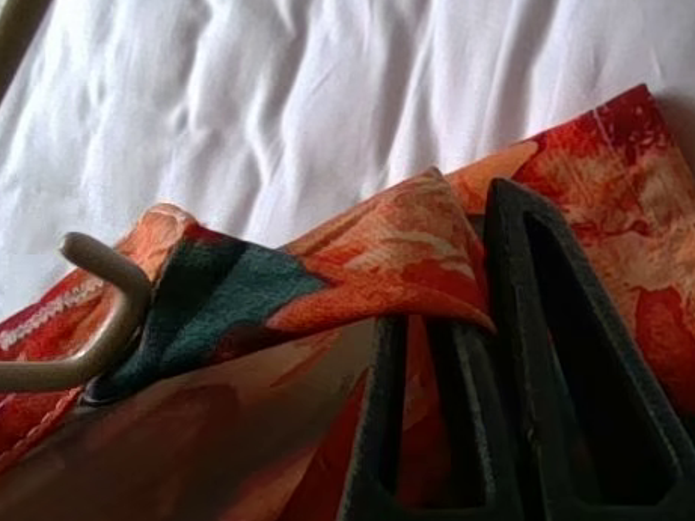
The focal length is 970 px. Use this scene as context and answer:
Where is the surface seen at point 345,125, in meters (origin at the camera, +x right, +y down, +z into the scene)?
(0.000, -0.057, 0.408)

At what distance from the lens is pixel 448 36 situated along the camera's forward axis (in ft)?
1.225

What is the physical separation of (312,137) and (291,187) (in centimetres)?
2.4

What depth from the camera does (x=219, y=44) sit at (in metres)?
0.460

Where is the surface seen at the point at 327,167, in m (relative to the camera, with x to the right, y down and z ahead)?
(-0.008, -0.039, 0.413)

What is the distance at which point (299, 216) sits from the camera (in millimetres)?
423

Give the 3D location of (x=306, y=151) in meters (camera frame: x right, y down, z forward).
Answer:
(-0.017, -0.047, 0.422)

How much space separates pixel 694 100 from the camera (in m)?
0.306

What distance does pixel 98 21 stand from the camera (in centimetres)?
51.6

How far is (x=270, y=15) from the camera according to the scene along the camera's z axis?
0.440 m

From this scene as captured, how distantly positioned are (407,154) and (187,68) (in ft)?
0.467

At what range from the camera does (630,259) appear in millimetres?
308

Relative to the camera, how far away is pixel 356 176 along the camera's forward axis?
0.403 meters

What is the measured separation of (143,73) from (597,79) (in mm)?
249

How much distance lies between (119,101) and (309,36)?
0.127 m

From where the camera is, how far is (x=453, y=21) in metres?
0.372
